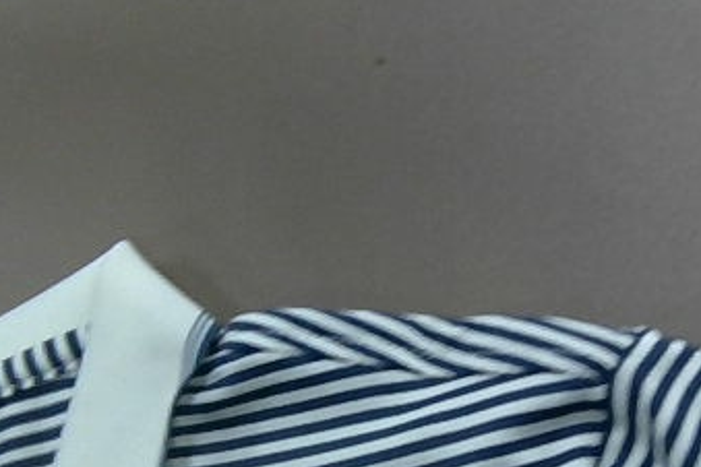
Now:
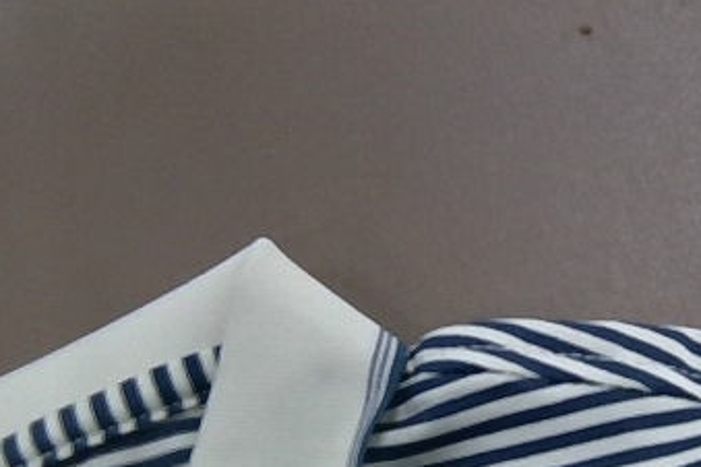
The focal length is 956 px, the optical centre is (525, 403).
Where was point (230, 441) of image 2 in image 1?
[91, 397]
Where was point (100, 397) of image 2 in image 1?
[10, 361]
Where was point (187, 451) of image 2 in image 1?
[67, 402]
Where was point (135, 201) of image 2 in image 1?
[44, 201]
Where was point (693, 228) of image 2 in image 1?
[440, 232]
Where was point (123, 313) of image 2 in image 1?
[35, 291]
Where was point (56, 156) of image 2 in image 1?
out of view
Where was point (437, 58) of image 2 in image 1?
[266, 81]
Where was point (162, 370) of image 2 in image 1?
[51, 342]
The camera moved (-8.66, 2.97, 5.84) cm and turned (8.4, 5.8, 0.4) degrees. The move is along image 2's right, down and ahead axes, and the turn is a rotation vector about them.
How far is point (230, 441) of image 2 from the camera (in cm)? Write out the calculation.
In image 1: (91, 397)
Lens distortion: small
Without the rotation = (91, 397) rotated by (-8.4, -5.8, -0.4) degrees = (-37, 545)
Disparity in x = -37 − 230 = -267 px
Pixels from centre = -37 − 525 = -562 px
Depth = (focal length × move right − pixels from centre × move ahead) / disparity = (956 × (-8.66) − (-562) × 5.84) / (-267) = (-8278.96 − (-3282.08)) / (-267) = -4996.88 / (-267) = 18.7 cm
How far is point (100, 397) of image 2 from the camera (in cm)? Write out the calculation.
In image 1: (10, 361)
Lens distortion: small
Without the rotation = (10, 361) rotated by (-8.4, -5.8, -0.4) degrees = (-125, 508)
Disparity in x = -125 − 100 = -225 px
Pixels from centre = -125 − 525 = -650 px
Depth = (focal length × move right − pixels from centre × move ahead) / disparity = (956 × (-8.66) − (-650) × 5.84) / (-225) = (-8278.96 − (-3796)) / (-225) = -4482.96 / (-225) = 19.9 cm
